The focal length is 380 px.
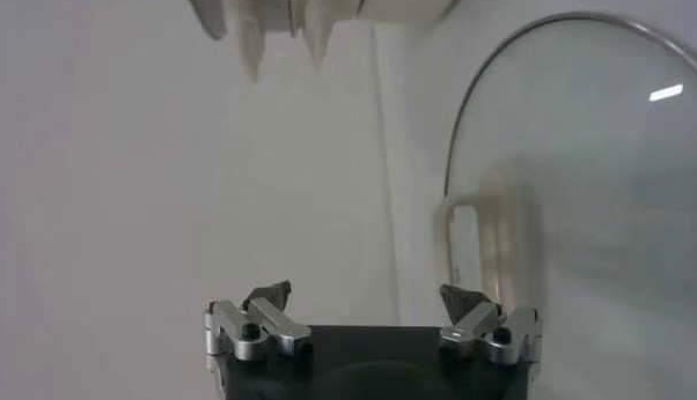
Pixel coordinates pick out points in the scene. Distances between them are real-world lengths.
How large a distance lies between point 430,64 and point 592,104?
0.757 feet

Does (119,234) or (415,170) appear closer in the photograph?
(415,170)

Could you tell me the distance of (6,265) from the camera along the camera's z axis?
1.982 ft

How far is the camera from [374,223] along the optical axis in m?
0.652

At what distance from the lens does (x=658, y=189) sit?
6.81 inches

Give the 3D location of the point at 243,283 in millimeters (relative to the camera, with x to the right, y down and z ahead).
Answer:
(-175, 139, 636)

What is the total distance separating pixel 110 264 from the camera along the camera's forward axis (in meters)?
0.618

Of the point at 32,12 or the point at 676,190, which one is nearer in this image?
the point at 676,190

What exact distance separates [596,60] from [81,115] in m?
0.698

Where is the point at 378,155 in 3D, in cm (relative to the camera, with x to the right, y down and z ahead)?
(5.0, -7.6, 65.0)

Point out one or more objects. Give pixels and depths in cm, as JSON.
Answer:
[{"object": "cover", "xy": [581, 190], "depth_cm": 21.8}]

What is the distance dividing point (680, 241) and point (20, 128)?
2.644 ft

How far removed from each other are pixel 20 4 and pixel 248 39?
1.807ft

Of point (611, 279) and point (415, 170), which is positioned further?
point (415, 170)

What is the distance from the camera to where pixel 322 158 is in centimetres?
64.4

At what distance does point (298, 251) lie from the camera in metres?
0.643

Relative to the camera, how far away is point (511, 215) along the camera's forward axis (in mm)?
289

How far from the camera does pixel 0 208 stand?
0.600 metres
